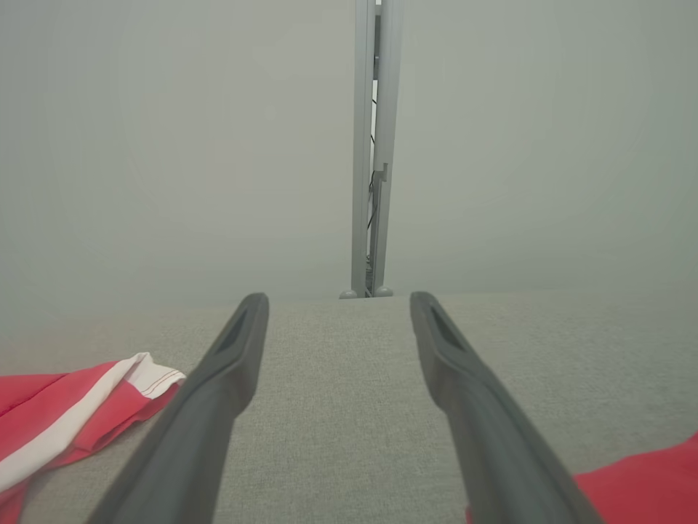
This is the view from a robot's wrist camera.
proximity winner the surface at [515, 260] vs the surface at [367, 110] = the surface at [367, 110]
the surface at [519, 365] depth estimate = 318 mm
camera depth of the surface at [688, 129] = 683 mm
3D distance between the surface at [367, 110] and the surface at [688, 129] = 636 mm
Euclidean distance the surface at [484, 391] to the surface at [519, 365] = 287 mm
the surface at [515, 260]–the surface at [459, 112] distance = 330 mm
